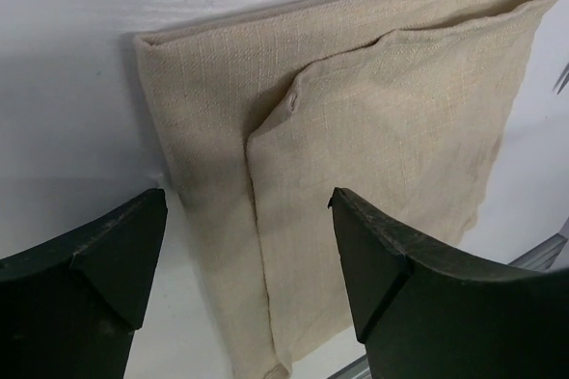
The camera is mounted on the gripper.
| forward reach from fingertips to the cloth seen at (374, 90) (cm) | 5.5 |
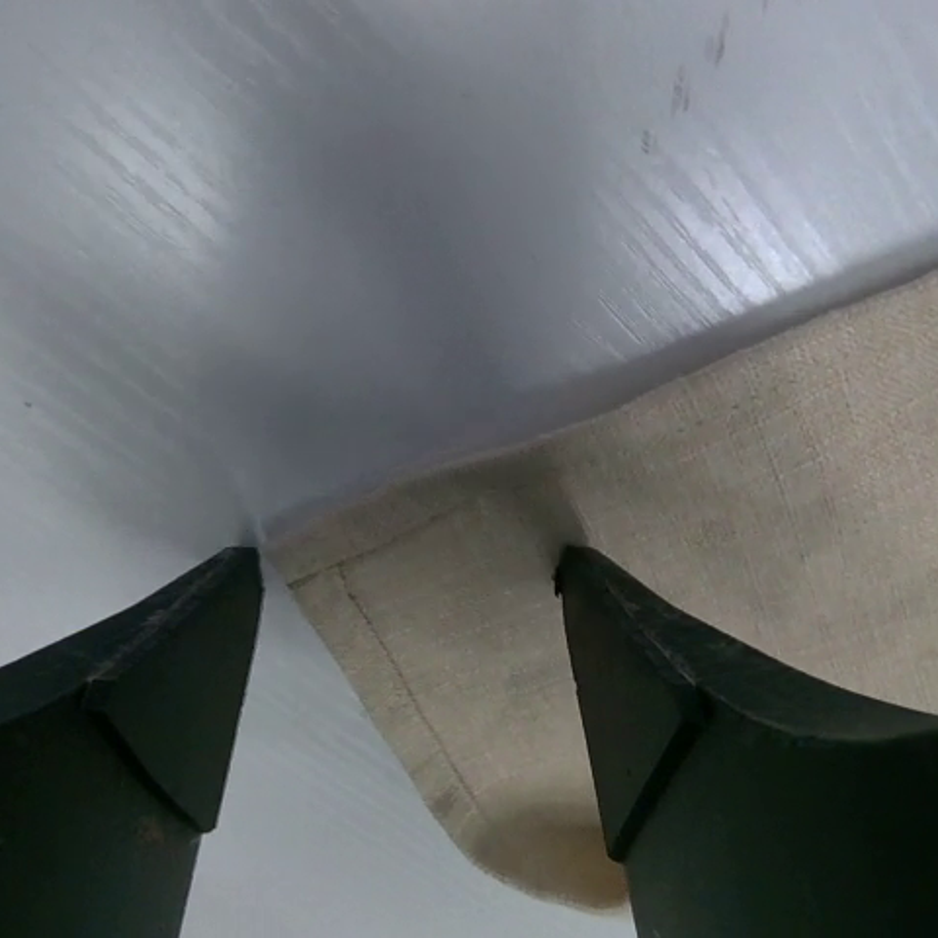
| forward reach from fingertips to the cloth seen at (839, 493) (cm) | 0.6 |
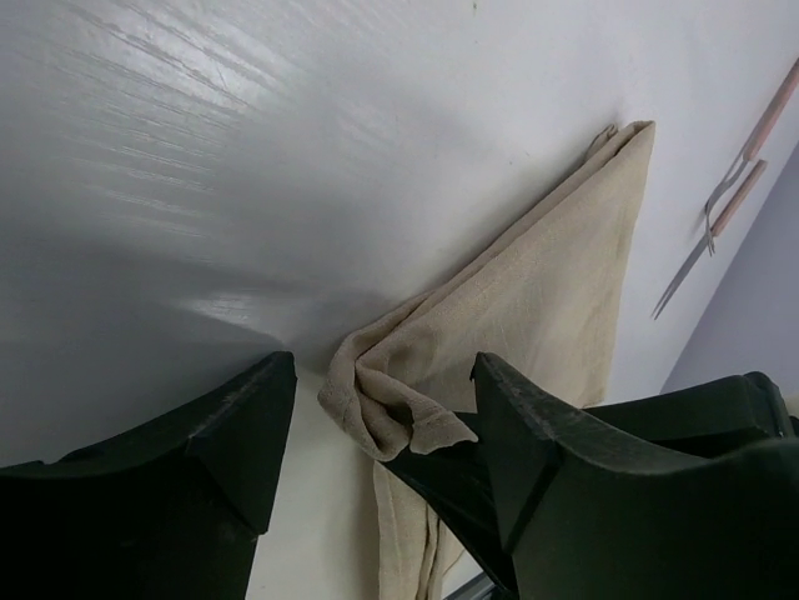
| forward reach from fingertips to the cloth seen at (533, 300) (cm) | 6.9 |
